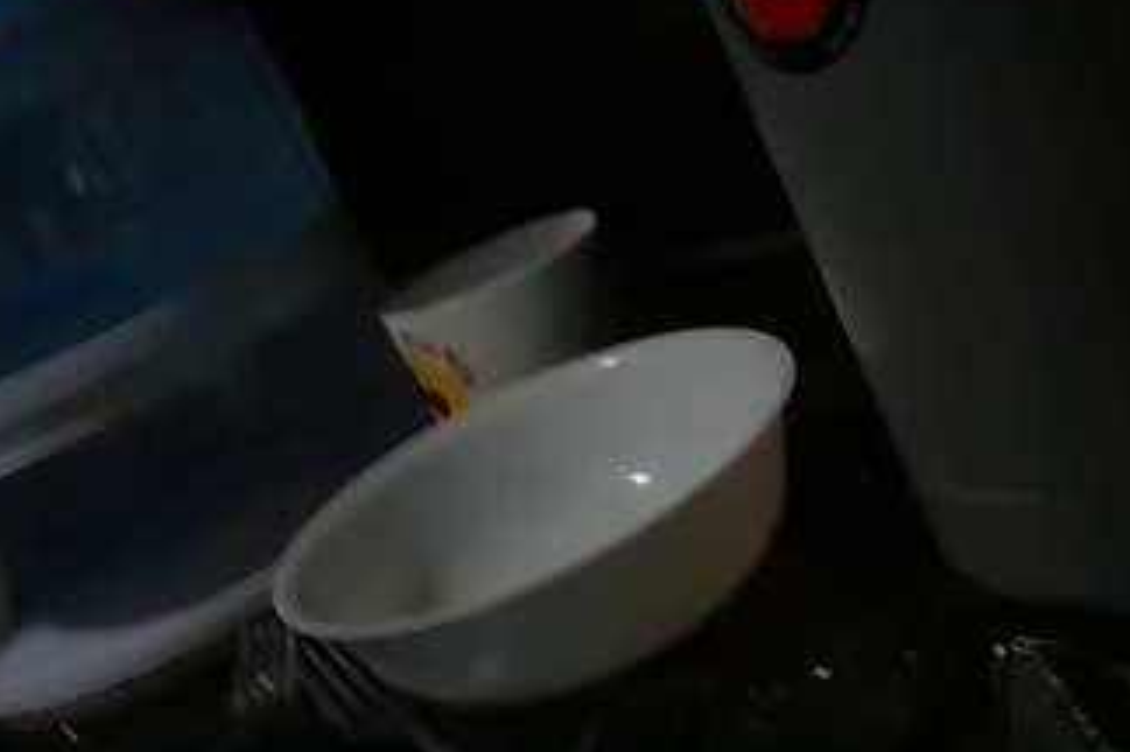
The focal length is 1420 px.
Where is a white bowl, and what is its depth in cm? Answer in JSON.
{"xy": [512, 606], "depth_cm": 33.8}
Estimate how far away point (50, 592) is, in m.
0.546
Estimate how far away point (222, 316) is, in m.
0.483
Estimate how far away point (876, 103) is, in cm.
27.7
